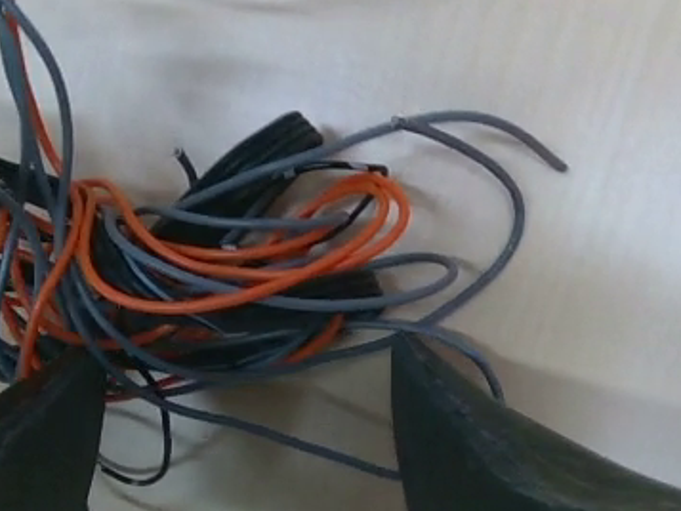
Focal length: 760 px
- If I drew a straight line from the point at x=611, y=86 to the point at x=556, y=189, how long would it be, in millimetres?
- 21 mm.
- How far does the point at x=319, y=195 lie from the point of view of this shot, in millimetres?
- 152 mm.
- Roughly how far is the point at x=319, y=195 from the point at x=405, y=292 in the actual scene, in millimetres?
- 26 mm.
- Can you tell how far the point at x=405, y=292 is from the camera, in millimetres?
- 150 mm.
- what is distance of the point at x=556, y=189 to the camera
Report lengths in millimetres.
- 147 mm.
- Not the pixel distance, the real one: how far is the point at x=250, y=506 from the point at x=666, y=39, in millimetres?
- 124 mm.
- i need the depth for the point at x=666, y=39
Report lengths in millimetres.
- 142 mm.
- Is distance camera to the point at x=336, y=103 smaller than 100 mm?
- No.
